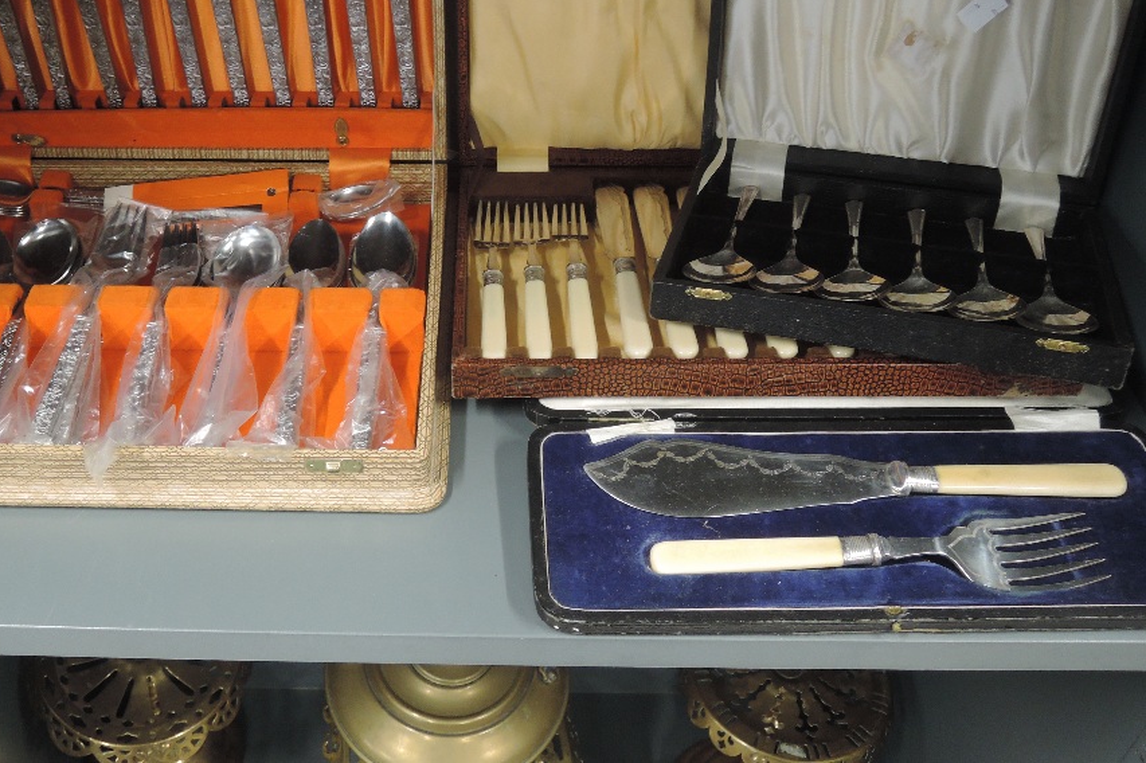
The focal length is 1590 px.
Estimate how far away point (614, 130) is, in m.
1.129
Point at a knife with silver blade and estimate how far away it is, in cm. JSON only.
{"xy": [818, 478], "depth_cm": 93.7}
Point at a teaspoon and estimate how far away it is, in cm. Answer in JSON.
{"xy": [1049, 301], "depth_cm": 96.4}
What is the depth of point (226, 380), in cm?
96.7
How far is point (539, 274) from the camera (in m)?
1.034
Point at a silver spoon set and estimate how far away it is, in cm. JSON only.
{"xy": [894, 292], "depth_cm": 97.9}
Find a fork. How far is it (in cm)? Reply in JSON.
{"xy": [958, 548], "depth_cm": 89.3}
